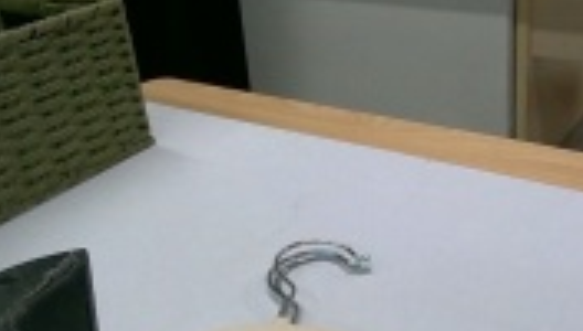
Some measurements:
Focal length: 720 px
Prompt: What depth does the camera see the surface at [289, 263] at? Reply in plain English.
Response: The z-distance from the camera to the surface at [289, 263] is 423 millimetres.

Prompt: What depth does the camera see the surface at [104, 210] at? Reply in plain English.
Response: The z-distance from the camera to the surface at [104, 210] is 519 millimetres.

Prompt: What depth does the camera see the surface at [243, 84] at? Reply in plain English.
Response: The z-distance from the camera to the surface at [243, 84] is 1663 millimetres.

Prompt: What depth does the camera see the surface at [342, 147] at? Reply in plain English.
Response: The z-distance from the camera to the surface at [342, 147] is 560 millimetres.

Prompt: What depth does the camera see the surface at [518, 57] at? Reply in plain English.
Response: The z-distance from the camera to the surface at [518, 57] is 1536 millimetres.

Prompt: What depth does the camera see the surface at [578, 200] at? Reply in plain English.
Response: The z-distance from the camera to the surface at [578, 200] is 440 millimetres.

